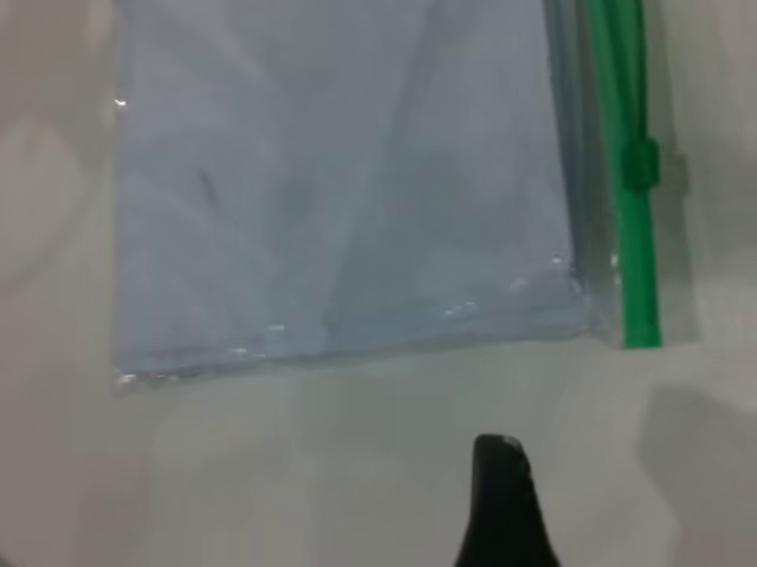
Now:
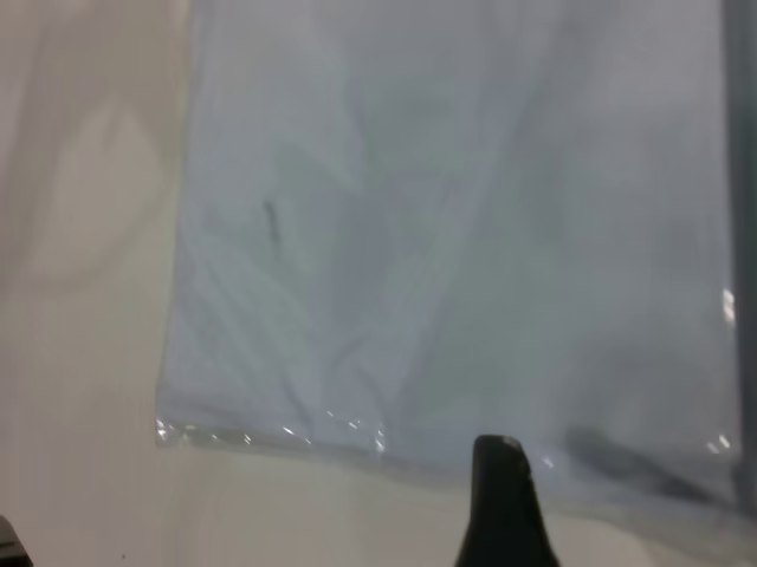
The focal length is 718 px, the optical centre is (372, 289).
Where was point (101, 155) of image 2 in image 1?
[32, 164]
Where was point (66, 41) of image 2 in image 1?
out of view
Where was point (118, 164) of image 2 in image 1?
[53, 170]
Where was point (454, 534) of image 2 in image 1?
[398, 399]
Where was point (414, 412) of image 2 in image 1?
[355, 319]
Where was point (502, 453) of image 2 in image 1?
on the gripper
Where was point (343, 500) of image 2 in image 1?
[306, 401]
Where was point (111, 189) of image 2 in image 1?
[48, 193]
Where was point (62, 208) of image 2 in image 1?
out of view
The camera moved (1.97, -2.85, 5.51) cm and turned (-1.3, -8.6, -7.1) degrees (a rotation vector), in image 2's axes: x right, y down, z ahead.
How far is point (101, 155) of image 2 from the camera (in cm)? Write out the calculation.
Same point in image 1: (32, 164)
Lens distortion: small
Without the rotation = (32, 164) rotated by (1.3, 8.6, 7.1) degrees = (172, 122)
Shift in x = 172 - 101 = 71 px
Pixels from centre = 172 - 372 = -200 px
Depth = (focal length * move right - pixels from centre * move ahead) / shift = (718 * 1.97 - (-200) * 5.51) / 71 = (1414.46 - (-1102)) / 71 = 2516.46 / 71 = 35.4 cm
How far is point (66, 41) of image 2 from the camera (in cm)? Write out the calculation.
Same point in image 1: out of view, so can't triangulate
Estimated depth ≈ 38.7 cm
